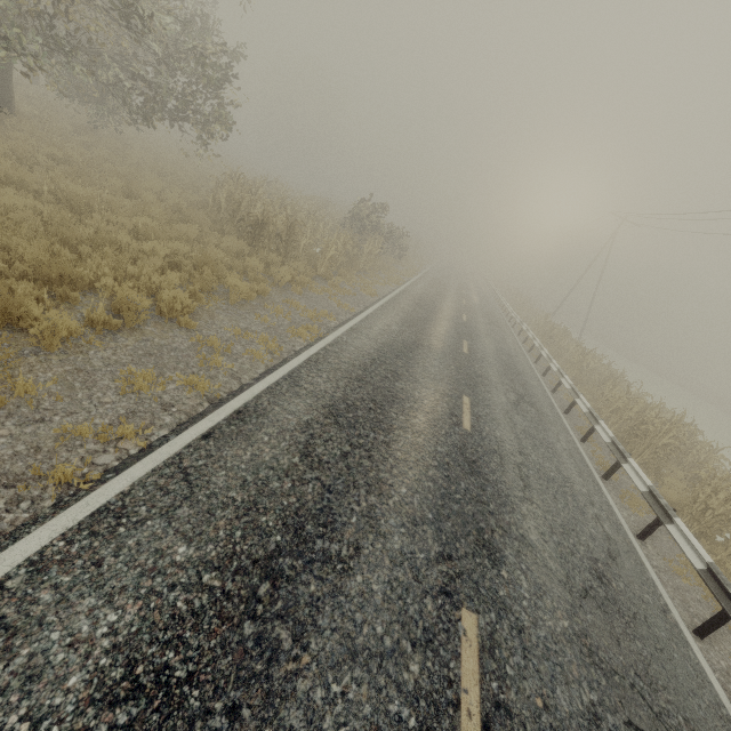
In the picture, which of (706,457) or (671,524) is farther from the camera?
(706,457)

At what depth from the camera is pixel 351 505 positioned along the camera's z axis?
4.36 m

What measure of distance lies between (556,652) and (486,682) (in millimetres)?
1153

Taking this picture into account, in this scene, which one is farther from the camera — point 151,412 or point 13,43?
point 13,43

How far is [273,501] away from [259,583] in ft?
2.95

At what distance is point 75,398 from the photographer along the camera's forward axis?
4266 mm

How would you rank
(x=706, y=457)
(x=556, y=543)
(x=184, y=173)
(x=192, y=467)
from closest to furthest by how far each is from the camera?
(x=192, y=467)
(x=556, y=543)
(x=706, y=457)
(x=184, y=173)

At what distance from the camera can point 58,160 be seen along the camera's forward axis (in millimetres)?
11578

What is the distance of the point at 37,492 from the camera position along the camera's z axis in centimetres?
320

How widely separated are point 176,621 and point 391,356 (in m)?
7.31

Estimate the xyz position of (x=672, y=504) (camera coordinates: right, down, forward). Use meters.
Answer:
(7.89, 3.57, 9.41)

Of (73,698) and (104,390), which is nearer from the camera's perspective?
(73,698)

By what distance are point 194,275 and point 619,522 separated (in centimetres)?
1064

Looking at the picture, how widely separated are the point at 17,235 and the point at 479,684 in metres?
8.92

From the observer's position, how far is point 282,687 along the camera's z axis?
2.59m

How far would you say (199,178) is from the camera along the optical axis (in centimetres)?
2011

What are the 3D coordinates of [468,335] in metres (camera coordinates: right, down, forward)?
(4.46, -1.31, 15.77)

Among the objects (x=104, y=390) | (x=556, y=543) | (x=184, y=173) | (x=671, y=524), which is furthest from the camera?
(x=184, y=173)

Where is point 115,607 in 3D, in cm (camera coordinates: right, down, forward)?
(-178, 172, 261)

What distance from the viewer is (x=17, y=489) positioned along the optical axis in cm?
317

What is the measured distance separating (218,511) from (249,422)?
1522mm
